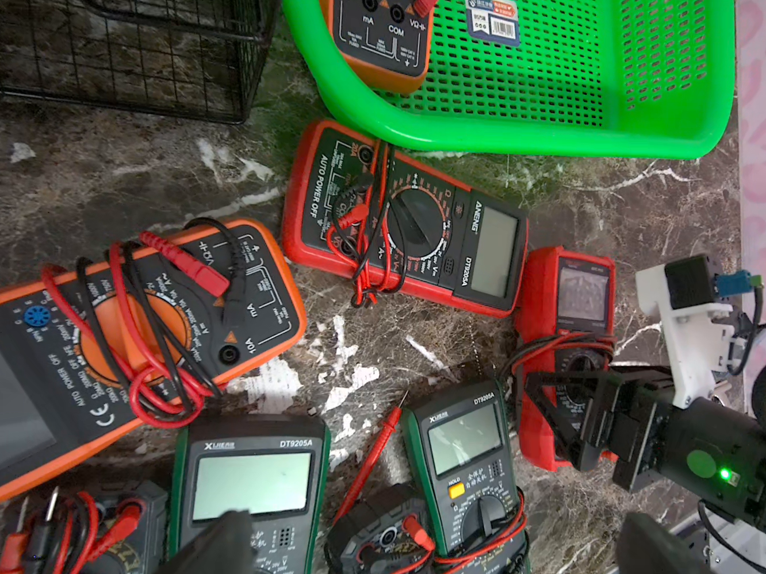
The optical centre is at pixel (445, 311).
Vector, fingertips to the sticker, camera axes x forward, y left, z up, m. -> (0.228, -0.048, 0.288)
